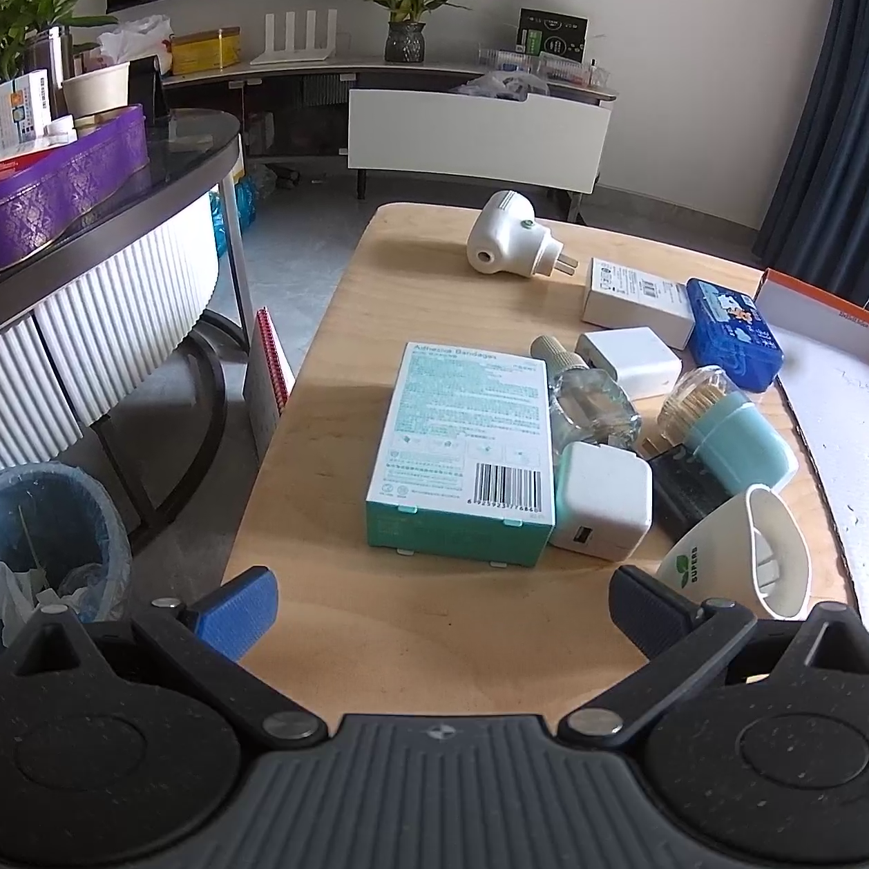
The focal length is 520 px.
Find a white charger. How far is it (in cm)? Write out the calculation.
Position in the image: (603, 484)
Edge pixels: (595, 556), (612, 447)
Apparent span = sqrt((612 - 595)^2 + (556 - 447)^2) = 110 px
Real span: about 4.7 cm
Distance = focal length * real span / apparent span = 520 * 4.7 / 110 = 22.2 cm
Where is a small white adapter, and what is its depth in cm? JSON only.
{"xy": [507, 238], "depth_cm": 33.6}
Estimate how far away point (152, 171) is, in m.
0.361
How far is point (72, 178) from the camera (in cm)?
26.0
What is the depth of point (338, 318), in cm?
31.3
